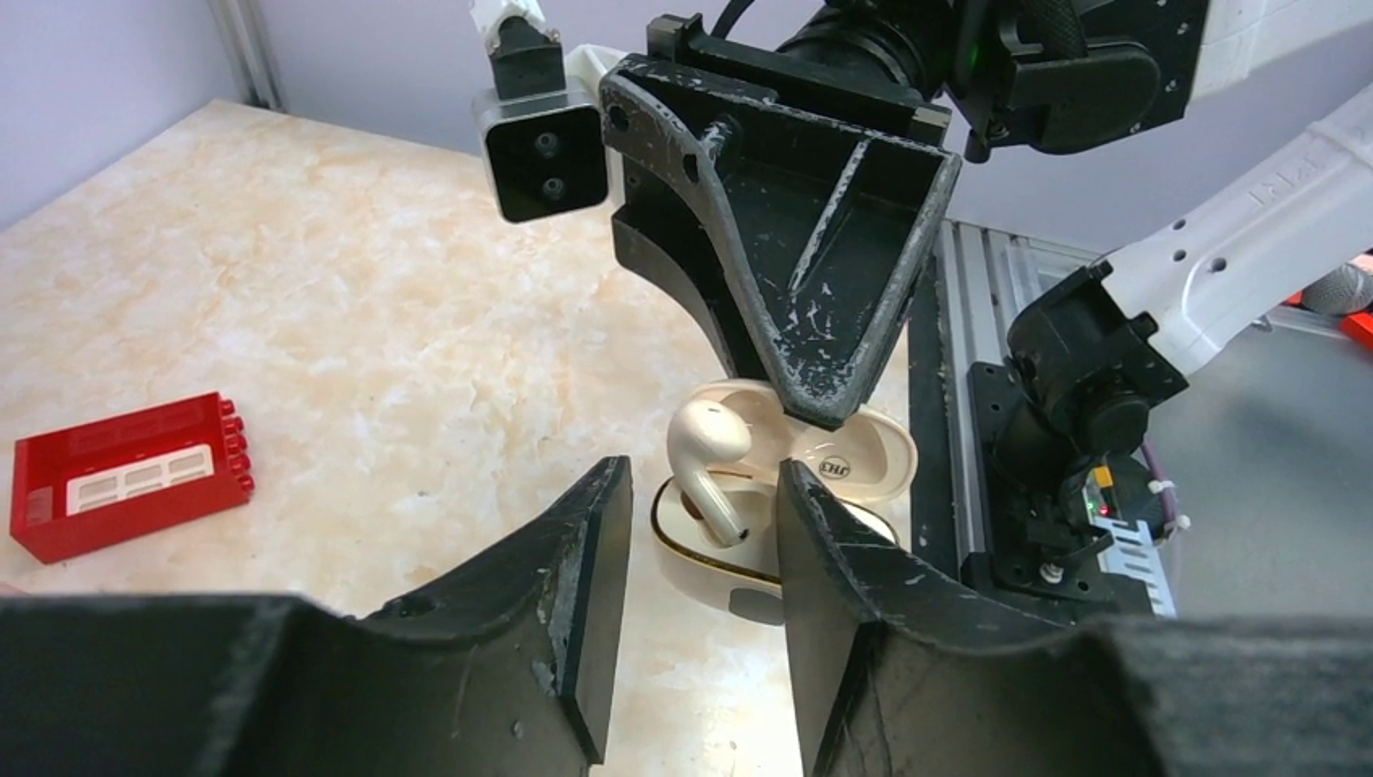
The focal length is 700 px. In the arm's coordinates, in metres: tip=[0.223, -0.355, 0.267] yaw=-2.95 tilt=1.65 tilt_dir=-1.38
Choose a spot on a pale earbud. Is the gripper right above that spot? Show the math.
Pale earbud: at (708, 429)
Where the gripper would land: (697, 479)
Error right in the image ≈ 0.001 m
Error up in the image ≈ 0.006 m
Image right, in the arm's axes = (cos(yaw), sin(yaw)) = (cos(-2.95), sin(-2.95)) = (-0.982, -0.190)
Image up, in the arm's axes = (-sin(yaw), cos(yaw)) = (0.190, -0.982)
Move = error right × image right + error up × image up = 0.001 × (-0.982, -0.190) + 0.006 × (0.190, -0.982) = (0.000, -0.006) m
New position = tip + move = (0.223, -0.355) + (0.000, -0.006) = (0.223, -0.361) m
Length of the move = √(0.000² + (-0.006)²) = 0.006 m
Lined up (within 0.02 m)? 0.006 < 0.02, so yes
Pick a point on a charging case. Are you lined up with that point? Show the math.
Charging case: at (860, 457)
Where the gripper would land: (697, 479)
Error right in the image ≈ 0.034 m
Error up in the image ≈ 0.004 m
Image right, in the arm's axes = (cos(yaw), sin(yaw)) = (cos(-2.95), sin(-2.95)) = (-0.982, -0.190)
Image up, in the arm's axes = (-sin(yaw), cos(yaw)) = (0.190, -0.982)
Move = error right × image right + error up × image up = 0.034 × (-0.982, -0.190) + 0.004 × (0.190, -0.982) = (-0.033, -0.010) m
New position = tip + move = (0.223, -0.355) + (-0.033, -0.010) = (0.190, -0.365) m
Length of the move = √((-0.033)² + (-0.010)²) = 0.034 m
Lined up (within 0.02 m)? 0.034 ≥ 0.02, so no
